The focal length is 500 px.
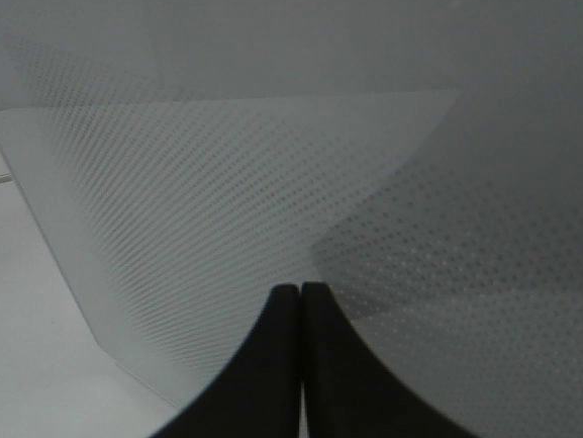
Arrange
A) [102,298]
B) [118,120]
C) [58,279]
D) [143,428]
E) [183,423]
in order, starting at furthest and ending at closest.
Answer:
[58,279] → [143,428] → [102,298] → [118,120] → [183,423]

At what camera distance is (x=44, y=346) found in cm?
32.1

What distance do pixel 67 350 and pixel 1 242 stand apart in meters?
0.14

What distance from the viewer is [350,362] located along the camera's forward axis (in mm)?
84

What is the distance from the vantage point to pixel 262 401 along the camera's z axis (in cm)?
7.3

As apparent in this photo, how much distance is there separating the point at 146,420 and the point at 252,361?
22.3cm

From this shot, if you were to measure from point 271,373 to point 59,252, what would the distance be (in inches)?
7.58

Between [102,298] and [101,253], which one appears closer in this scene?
[101,253]

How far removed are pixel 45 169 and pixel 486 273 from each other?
0.17 m

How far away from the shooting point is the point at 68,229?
218mm

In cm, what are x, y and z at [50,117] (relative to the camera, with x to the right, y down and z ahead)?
(-8.3, -3.5, 17.4)

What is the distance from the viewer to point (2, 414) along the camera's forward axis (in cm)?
28.7

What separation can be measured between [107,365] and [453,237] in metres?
0.27

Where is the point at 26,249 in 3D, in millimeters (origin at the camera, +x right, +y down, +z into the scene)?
(-205, 23, 394)

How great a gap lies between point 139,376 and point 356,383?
233 millimetres

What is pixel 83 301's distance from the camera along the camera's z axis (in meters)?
0.26

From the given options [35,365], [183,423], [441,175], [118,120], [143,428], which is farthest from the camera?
[35,365]

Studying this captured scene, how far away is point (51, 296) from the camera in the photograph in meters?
0.35

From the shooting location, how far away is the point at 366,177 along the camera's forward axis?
10.5 centimetres

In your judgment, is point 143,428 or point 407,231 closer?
point 407,231

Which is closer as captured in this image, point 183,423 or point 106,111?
point 183,423

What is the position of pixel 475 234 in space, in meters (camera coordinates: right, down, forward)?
(0.035, 0.003, 0.095)

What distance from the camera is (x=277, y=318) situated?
10.0cm
